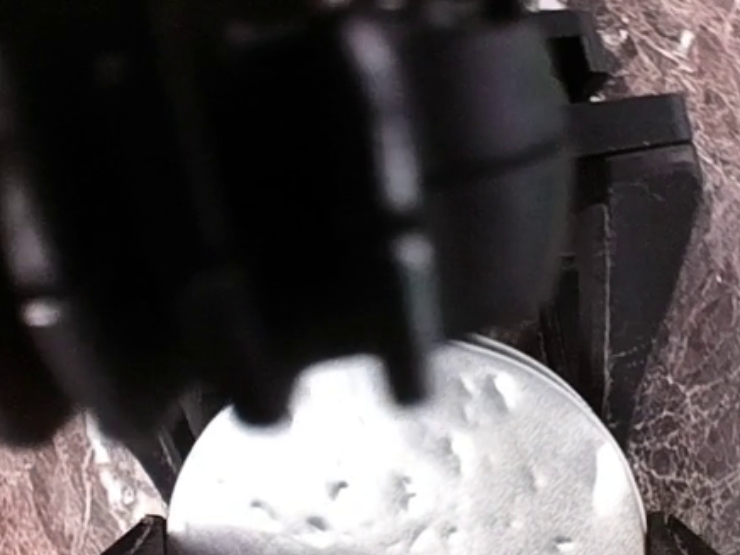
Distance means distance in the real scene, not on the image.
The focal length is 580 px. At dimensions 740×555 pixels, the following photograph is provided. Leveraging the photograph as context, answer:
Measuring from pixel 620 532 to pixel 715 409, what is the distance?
0.084 metres

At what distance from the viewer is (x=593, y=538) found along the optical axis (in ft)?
0.273

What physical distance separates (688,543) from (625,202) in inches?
2.25

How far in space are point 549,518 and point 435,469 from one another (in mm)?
20

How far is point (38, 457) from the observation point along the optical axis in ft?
0.526

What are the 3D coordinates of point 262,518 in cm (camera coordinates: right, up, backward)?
(-1.8, -3.9, -8.8)

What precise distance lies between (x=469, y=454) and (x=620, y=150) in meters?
0.054

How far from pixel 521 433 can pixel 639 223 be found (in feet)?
0.130

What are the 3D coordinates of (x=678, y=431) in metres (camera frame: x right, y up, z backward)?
(0.086, -0.044, -0.144)

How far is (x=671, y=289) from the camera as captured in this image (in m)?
0.094

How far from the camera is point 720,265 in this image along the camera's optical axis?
14.8 cm

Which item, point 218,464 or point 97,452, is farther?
point 97,452

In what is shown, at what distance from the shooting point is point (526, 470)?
0.281ft

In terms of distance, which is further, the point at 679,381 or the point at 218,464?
the point at 679,381

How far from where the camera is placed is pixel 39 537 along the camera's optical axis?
0.158 meters

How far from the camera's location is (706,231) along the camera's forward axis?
0.149m

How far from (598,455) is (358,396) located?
0.039 meters

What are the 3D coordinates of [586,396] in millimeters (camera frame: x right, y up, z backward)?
(42, -24, -107)

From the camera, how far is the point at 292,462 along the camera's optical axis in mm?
88

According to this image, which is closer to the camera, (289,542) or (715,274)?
(289,542)

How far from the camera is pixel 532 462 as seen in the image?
8.6 cm
